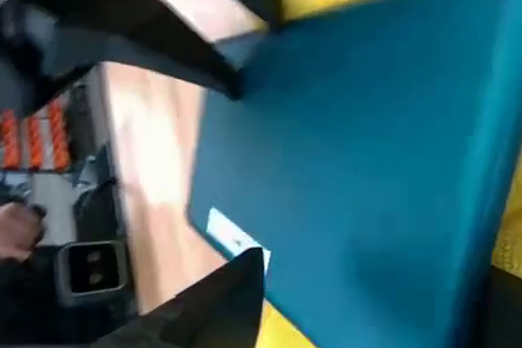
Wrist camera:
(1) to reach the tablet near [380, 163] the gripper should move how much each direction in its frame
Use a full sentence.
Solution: Using the gripper's own axes, the move from the fingertips to the tablet near [380, 163] is 0.6 cm right, 2.9 cm up and 0.4 cm forward.
